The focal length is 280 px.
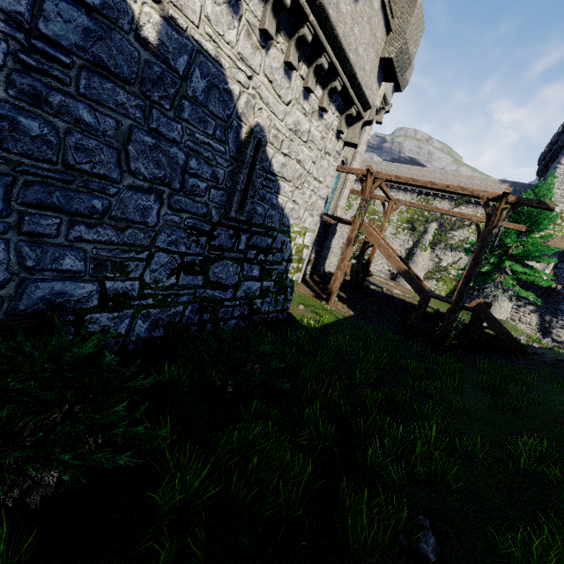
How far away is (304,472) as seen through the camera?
175 inches

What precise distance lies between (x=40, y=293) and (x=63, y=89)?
9.71 feet

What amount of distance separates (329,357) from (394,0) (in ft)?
38.6

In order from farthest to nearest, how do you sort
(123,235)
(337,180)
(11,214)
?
(337,180) → (123,235) → (11,214)

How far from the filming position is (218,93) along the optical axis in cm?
562

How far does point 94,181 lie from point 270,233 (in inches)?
198

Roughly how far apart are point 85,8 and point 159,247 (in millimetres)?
3555

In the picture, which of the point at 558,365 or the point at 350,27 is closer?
the point at 350,27

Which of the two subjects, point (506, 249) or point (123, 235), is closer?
point (123, 235)

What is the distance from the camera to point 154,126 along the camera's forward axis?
488 centimetres

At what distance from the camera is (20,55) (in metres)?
3.36

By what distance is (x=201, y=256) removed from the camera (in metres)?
6.81

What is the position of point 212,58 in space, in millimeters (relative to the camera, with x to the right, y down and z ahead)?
(-1293, -4174, 5270)

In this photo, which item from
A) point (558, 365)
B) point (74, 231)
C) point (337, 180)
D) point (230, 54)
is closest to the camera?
point (74, 231)

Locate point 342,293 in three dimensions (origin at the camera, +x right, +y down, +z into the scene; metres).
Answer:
(4.25, 0.84, 19.84)

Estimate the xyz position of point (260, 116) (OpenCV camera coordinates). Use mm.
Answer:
(-511, -3909, 6672)

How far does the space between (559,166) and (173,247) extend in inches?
1630

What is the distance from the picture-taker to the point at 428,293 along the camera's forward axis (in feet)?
49.8

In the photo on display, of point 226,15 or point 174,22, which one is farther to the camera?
point 226,15

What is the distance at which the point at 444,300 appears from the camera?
1508 cm

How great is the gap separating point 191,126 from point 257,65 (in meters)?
2.22

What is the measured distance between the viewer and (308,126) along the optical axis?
8375mm

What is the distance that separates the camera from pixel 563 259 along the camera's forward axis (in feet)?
99.6
